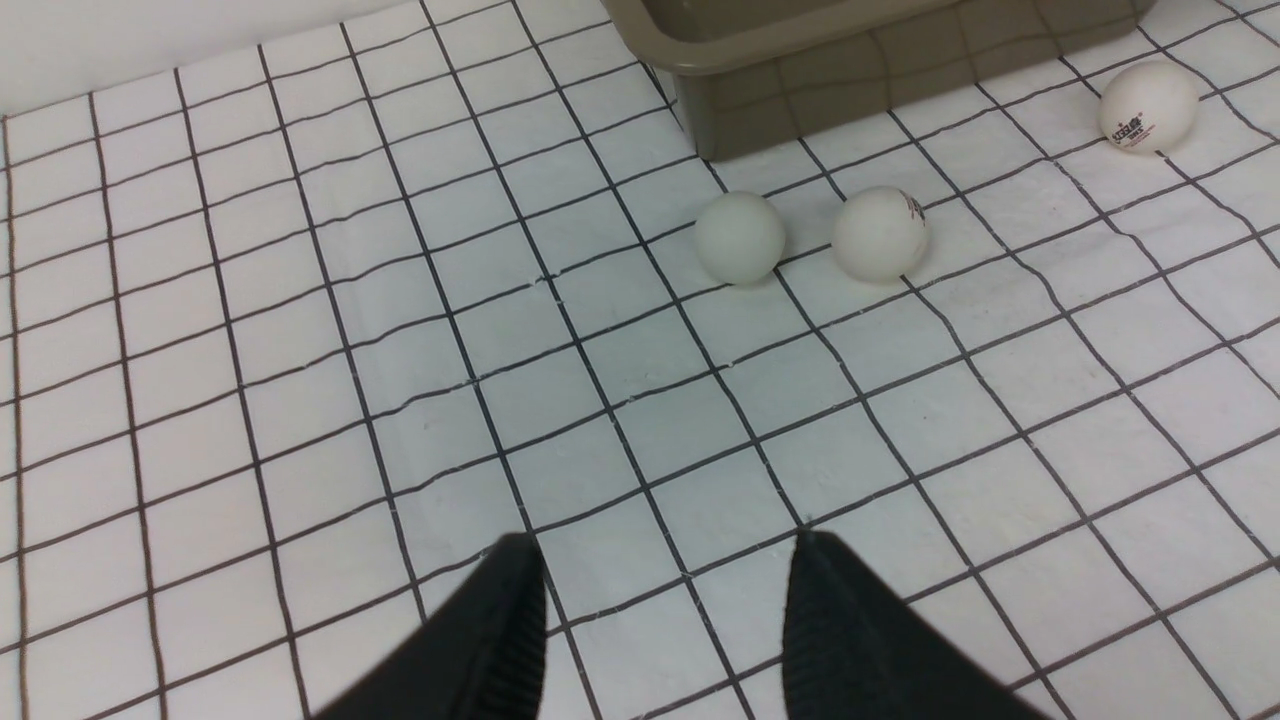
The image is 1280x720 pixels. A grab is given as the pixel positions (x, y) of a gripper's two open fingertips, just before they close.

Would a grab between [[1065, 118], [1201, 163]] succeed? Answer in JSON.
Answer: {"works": false, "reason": "slips"}

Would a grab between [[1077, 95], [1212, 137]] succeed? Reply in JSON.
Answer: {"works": true}

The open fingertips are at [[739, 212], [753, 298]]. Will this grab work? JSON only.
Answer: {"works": true}

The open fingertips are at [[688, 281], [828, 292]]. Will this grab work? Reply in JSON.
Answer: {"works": false, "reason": "slips"}

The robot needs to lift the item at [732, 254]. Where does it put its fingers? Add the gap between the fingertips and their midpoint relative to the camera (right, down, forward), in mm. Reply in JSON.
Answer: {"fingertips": [[672, 253], [808, 253]], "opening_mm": 62, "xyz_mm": [44, -54, 410]}

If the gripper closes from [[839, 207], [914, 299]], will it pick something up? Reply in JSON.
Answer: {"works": true}

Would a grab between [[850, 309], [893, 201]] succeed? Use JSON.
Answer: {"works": true}

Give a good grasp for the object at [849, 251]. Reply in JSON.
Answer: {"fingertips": [[801, 241], [954, 268]]}

